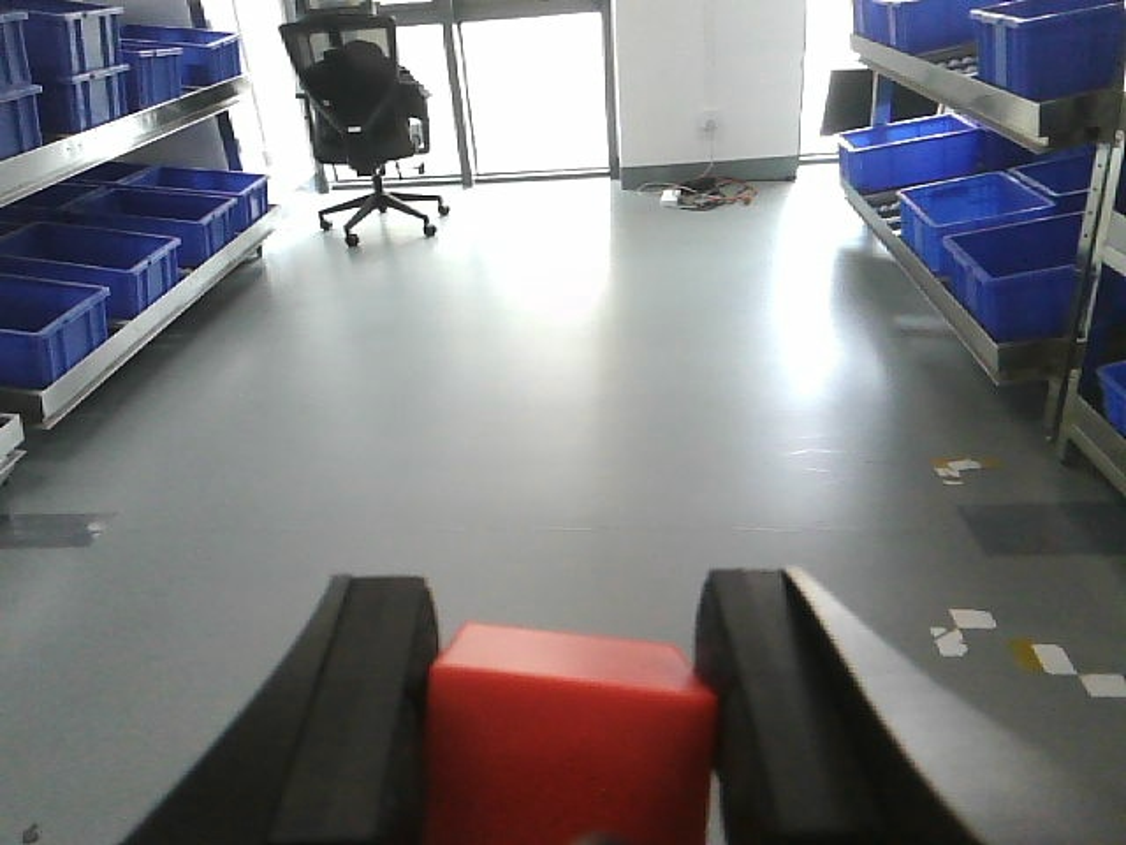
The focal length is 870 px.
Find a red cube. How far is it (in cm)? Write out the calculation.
Position in the image: (565, 738)
Endpoints: (426, 734), (713, 734)
Size in the image = 713 - 426 = 287 px
Real size ≈ 3.2 cm
Distance = focal length × real size / size in the image = 870 × 3.2 / 287 = 9.7 cm
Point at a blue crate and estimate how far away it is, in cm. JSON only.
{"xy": [48, 308], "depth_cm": 243.8}
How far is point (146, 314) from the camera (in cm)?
266.7
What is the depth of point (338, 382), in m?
2.66
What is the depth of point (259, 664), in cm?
158.6
